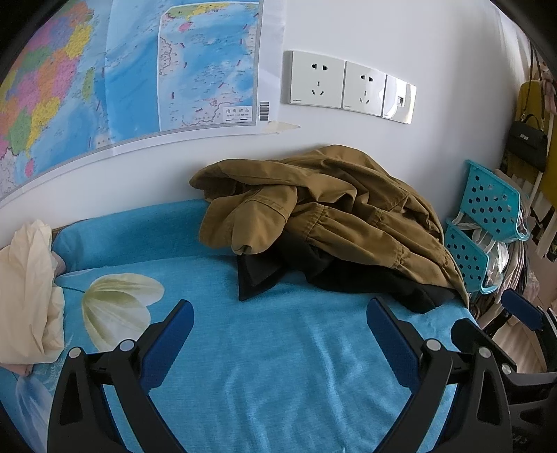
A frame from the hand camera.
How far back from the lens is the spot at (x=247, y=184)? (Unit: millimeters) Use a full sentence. The camera is separated from the spot at (x=247, y=184) by 272 mm.
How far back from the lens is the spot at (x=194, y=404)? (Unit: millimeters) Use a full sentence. The camera is separated from the spot at (x=194, y=404) by 144 mm.
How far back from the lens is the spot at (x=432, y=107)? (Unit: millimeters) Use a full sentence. The camera is separated from the spot at (x=432, y=107) by 320 mm.
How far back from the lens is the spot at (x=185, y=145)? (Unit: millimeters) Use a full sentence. The camera is separated from the spot at (x=185, y=145) by 279 mm.
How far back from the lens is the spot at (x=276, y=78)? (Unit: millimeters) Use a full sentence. The camera is separated from the spot at (x=276, y=78) by 249 mm.
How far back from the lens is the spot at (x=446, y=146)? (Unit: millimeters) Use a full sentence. The camera is separated from the spot at (x=446, y=146) by 400 mm.
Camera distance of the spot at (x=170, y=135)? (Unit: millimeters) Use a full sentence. The picture puts the spot at (x=170, y=135) at a depth of 261 mm.
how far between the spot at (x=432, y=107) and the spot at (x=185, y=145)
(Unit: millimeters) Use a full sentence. Going straight from the spot at (x=432, y=107) to the spot at (x=185, y=145) covers 514 mm.
